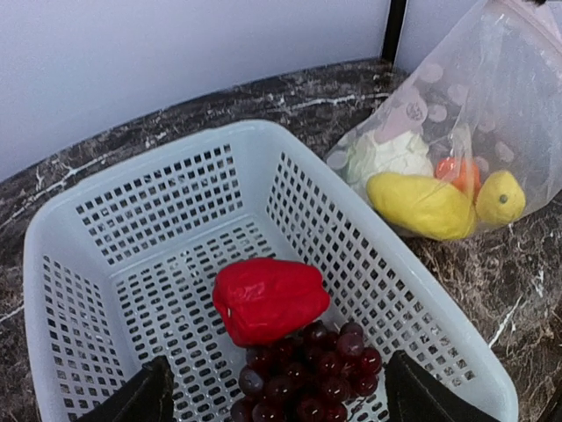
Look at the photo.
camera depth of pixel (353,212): 8.7in
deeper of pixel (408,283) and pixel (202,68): Pixel (202,68)
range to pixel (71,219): 9.3in
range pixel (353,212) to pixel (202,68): 18.2in
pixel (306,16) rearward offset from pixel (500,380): 16.7in
